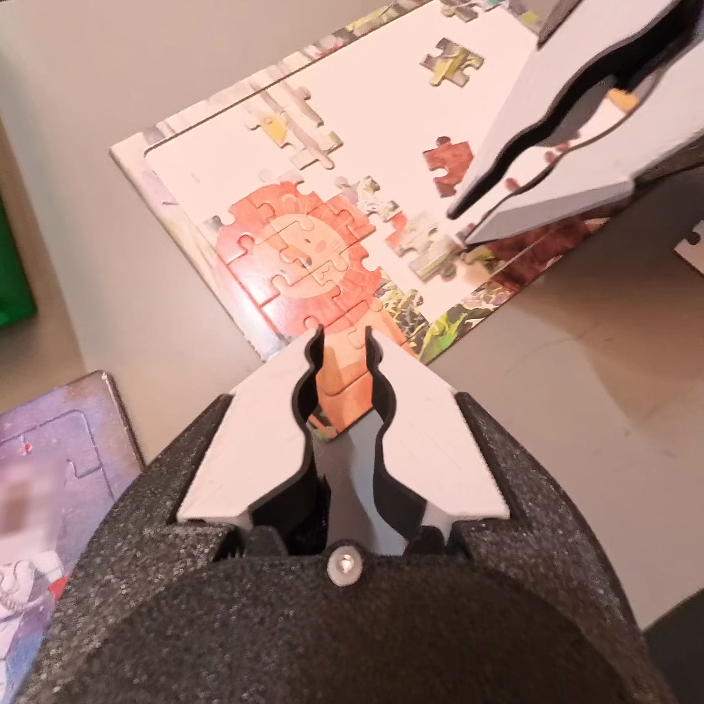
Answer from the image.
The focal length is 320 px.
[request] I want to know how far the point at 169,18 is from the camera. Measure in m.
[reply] 0.223 m
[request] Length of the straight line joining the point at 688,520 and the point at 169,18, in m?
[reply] 0.429 m
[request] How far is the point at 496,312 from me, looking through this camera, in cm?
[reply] 17.8 cm
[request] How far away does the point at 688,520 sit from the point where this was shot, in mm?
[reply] 154 mm
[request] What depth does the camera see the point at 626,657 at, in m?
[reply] 0.044 m
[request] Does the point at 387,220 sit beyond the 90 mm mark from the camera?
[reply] yep
